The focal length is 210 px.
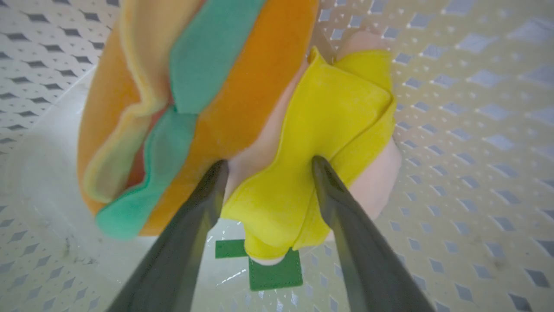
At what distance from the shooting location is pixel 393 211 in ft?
0.43

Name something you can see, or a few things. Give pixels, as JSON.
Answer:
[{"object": "plush toy", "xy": [243, 86]}]

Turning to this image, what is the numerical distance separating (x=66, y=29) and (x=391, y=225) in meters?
0.21

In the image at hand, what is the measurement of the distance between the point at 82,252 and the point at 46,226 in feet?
0.11

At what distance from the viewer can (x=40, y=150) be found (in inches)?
5.71

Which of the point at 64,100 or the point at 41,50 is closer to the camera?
the point at 41,50

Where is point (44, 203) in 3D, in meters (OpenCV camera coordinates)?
(-0.179, 0.040, 0.156)

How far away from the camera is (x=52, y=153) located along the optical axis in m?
0.15

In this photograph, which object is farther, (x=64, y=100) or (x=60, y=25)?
(x=64, y=100)

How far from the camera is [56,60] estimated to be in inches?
4.51

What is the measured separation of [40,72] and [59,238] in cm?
12.9

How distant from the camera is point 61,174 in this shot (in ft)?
0.51

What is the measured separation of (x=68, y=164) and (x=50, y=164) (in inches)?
0.50

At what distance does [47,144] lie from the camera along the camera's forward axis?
0.475 feet

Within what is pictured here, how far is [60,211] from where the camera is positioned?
0.16 meters

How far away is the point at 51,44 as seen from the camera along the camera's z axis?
105mm

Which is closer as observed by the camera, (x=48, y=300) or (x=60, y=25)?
(x=60, y=25)

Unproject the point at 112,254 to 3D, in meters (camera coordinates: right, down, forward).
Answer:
(-0.140, 0.089, 0.178)
